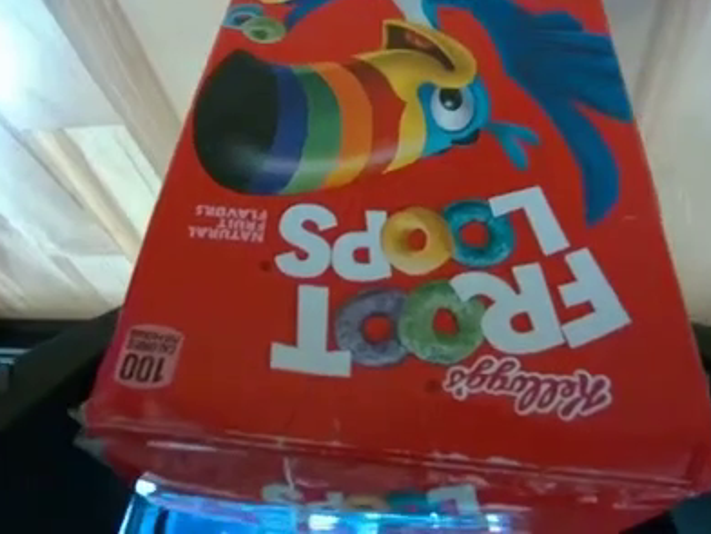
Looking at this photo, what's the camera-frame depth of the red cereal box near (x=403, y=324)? 7.0 centimetres
